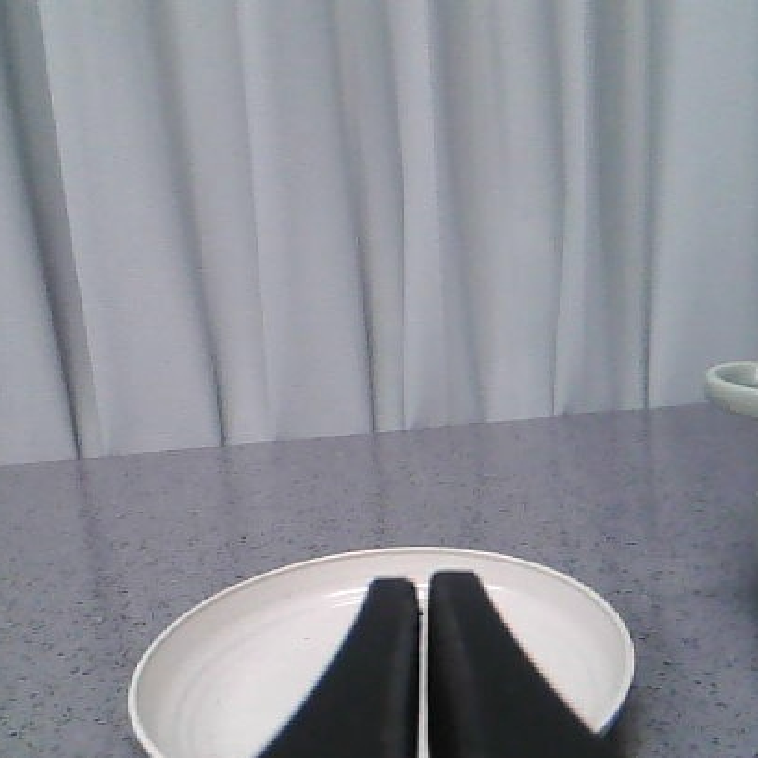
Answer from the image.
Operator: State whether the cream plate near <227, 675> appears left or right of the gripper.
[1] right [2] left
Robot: [2]
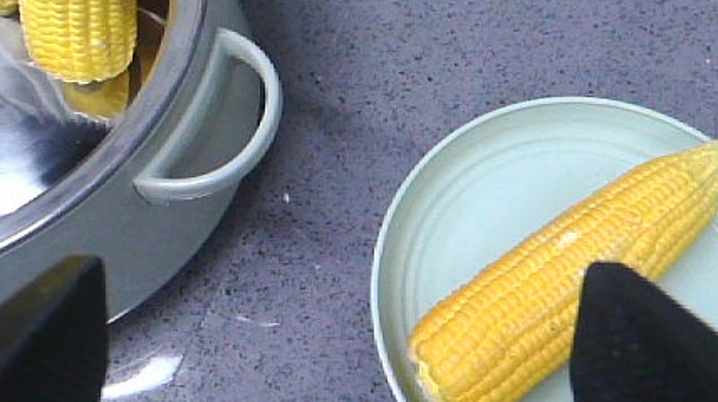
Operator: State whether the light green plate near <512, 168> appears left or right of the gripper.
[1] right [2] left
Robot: [1]
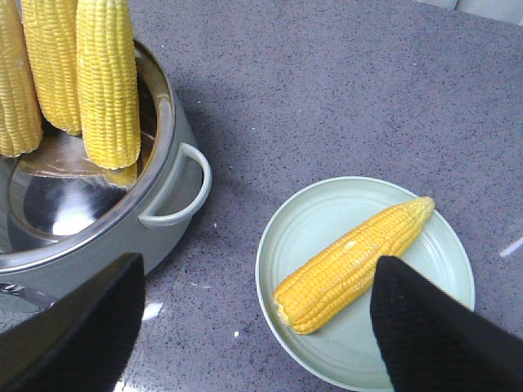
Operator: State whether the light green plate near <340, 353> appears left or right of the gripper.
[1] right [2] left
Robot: [1]
